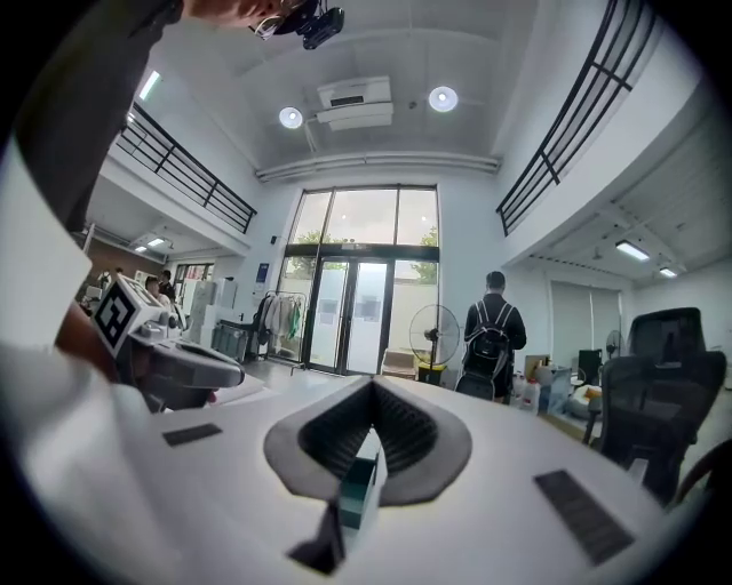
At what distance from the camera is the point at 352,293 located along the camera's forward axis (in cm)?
359.1

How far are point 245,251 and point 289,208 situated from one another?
5.338 ft

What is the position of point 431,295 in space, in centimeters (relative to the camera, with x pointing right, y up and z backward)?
(120.0, -12.8, -336.4)

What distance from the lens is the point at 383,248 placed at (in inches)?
143.72

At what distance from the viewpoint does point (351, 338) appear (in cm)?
341.2

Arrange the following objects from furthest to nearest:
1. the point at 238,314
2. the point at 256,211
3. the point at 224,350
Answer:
1. the point at 256,211
2. the point at 238,314
3. the point at 224,350

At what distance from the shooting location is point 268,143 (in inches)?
144.03

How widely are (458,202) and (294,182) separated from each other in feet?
14.381

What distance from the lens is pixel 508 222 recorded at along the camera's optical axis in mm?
2948

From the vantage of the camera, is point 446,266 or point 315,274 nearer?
point 446,266

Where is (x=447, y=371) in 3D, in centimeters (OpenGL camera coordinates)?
(127.2, -139.8, -260.6)

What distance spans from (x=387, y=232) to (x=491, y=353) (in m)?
3.230

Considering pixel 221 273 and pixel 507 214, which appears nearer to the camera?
pixel 507 214

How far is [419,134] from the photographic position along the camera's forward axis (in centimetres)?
337.0

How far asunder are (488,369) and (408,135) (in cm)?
510.0

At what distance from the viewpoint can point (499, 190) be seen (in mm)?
3209

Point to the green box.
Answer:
(360, 495)

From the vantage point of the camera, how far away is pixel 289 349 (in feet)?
11.830
